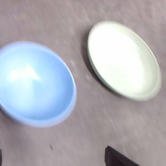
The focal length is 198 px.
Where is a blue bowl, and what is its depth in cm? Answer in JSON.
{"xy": [32, 83], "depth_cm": 36.4}
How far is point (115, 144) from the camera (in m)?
0.392
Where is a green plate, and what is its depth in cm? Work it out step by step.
Position in the image: (124, 59)
Edge pixels: (90, 29), (155, 94)
Apparent size = sqrt((155 - 90)**2 + (94 - 29)**2) = 92 px
Actual size ~ 21.5 cm
Depth = focal length * actual size / apparent size = 198 * 21.5 / 92 = 46.3 cm
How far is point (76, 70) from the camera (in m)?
0.429
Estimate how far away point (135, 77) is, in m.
0.488
